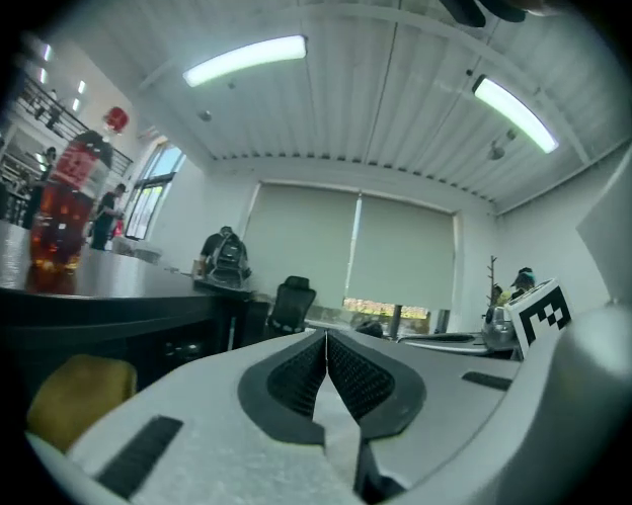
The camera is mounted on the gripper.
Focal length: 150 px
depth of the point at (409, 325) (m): 1.93
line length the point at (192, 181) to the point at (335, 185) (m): 2.85
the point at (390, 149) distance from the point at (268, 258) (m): 2.29
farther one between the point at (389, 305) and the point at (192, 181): point at (192, 181)
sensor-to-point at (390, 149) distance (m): 1.69
